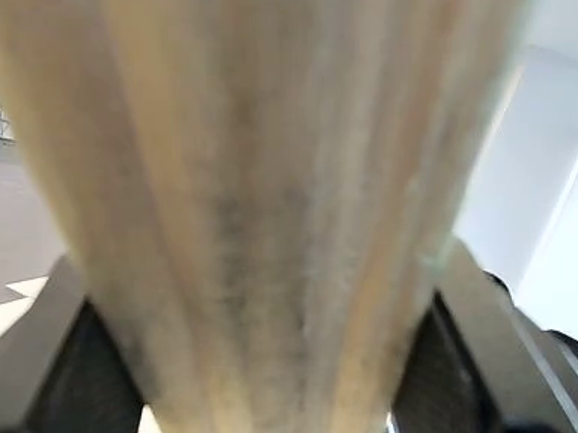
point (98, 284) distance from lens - 0.060 m
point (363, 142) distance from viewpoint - 0.051 m
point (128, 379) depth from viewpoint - 0.070 m
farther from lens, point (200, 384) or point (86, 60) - point (200, 384)
